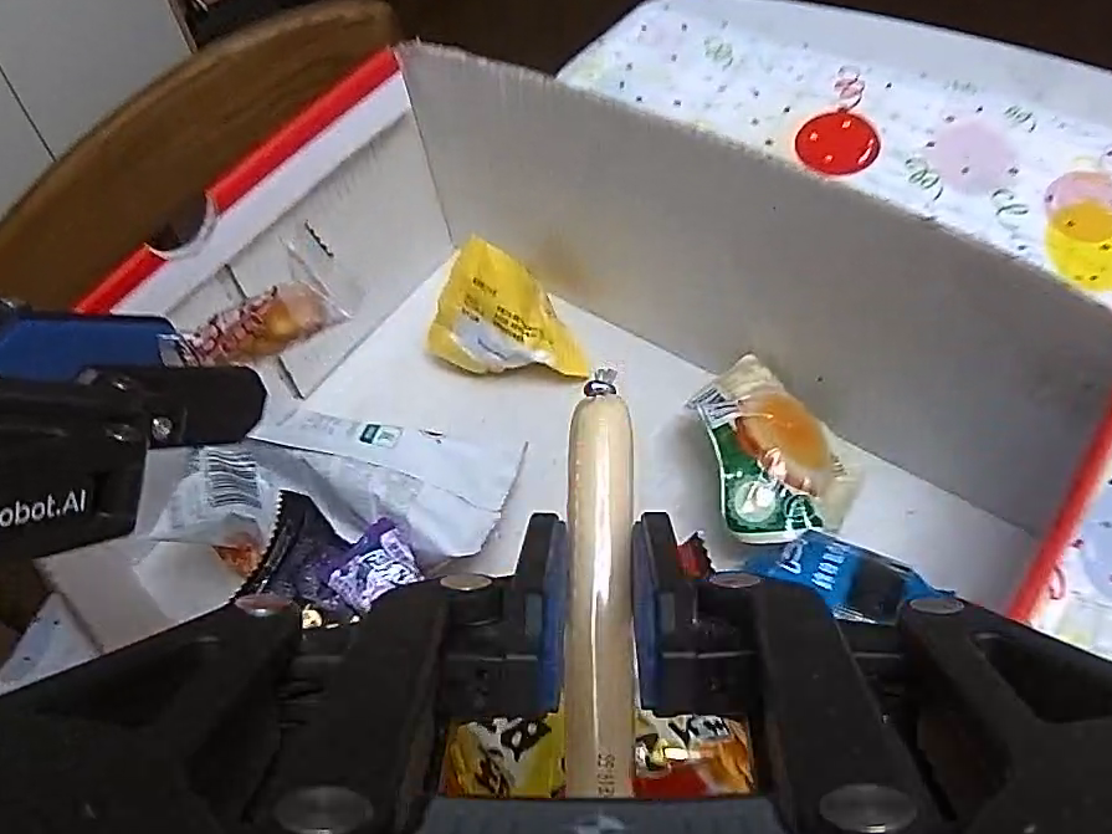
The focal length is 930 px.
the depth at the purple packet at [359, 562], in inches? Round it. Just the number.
11
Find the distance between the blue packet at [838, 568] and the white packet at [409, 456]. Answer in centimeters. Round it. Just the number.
14
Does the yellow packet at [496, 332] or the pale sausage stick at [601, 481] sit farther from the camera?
yellow packet
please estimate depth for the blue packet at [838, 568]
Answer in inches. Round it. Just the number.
9
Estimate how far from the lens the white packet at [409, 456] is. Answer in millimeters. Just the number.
300
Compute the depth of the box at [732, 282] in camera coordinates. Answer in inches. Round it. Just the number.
12
